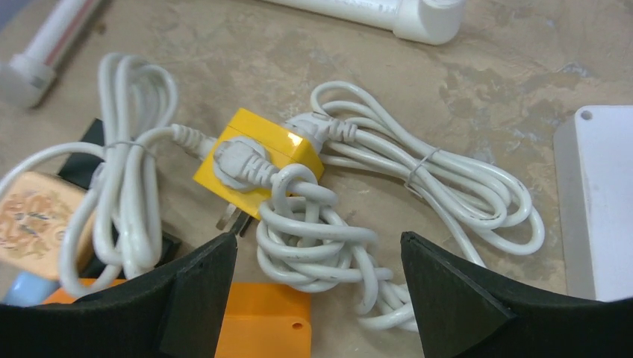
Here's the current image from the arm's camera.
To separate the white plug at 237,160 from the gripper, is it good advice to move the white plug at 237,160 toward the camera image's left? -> yes
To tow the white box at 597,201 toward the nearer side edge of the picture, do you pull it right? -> yes
